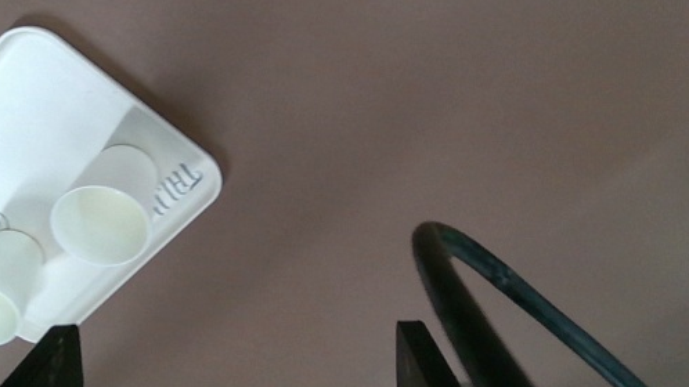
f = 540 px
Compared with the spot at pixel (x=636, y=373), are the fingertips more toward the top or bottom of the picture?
top
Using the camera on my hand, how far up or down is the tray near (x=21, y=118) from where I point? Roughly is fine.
4 centimetres up
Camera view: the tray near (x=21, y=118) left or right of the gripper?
left
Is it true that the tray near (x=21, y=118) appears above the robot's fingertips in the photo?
yes
